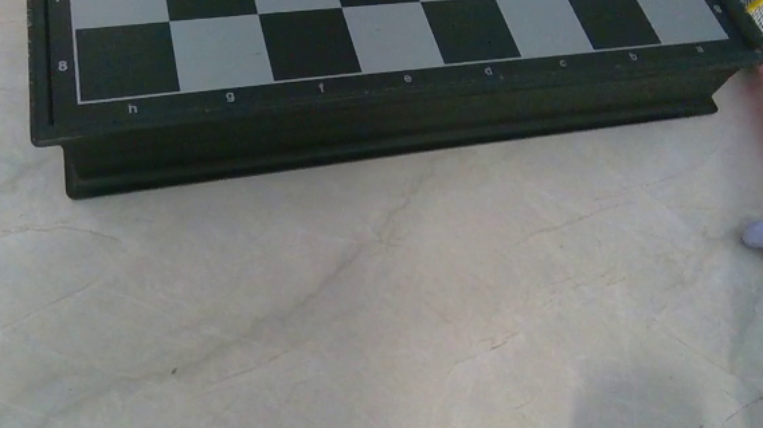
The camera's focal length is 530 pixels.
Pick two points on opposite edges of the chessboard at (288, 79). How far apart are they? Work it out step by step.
Physical size: about 33.8 cm
Opposite edges: (32, 79), (724, 79)
Size in pixels = 724 - 32 = 692 px
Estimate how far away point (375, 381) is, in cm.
22.4
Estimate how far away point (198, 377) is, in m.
0.22
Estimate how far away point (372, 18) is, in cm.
24.7
